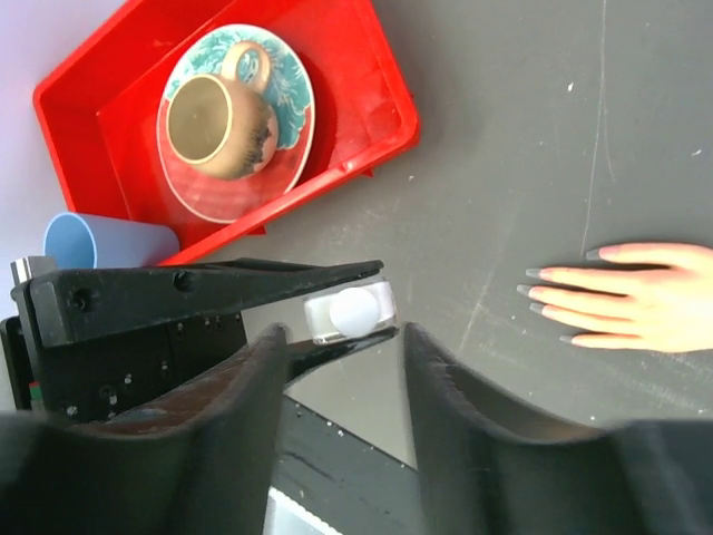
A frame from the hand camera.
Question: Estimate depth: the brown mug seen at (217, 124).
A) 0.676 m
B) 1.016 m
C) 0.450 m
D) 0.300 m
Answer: C

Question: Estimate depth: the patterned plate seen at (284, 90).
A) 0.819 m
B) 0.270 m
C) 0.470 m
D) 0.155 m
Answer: C

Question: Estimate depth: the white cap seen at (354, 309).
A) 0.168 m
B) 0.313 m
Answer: A

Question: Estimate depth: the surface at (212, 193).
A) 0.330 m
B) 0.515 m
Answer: B

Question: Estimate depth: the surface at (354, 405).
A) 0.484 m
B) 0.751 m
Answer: A

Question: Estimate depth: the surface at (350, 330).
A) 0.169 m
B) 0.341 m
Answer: A

